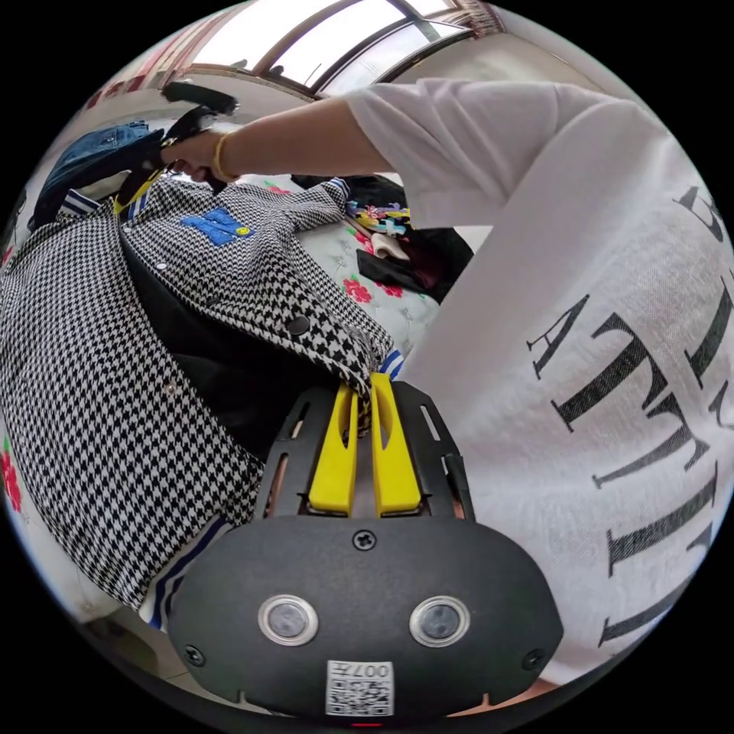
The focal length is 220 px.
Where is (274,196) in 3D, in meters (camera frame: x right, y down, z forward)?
(-0.243, -0.435, 0.390)

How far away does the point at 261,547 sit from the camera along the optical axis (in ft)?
0.13

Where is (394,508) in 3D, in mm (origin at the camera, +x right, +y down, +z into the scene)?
(7, 43, 61)

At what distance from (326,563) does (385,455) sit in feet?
0.14

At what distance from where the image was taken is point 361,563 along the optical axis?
4.0cm

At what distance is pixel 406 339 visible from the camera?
0.51 m

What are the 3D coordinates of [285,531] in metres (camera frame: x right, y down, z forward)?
(-0.023, 0.042, 0.046)

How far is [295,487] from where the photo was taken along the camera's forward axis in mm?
63

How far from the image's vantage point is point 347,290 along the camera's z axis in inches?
16.41

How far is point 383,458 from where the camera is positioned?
0.248 feet

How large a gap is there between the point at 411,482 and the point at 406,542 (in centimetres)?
2.4

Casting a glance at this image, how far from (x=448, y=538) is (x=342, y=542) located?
28 mm

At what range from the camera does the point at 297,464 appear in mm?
70

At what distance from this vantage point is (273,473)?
6.6 cm

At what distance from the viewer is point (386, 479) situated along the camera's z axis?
68 mm
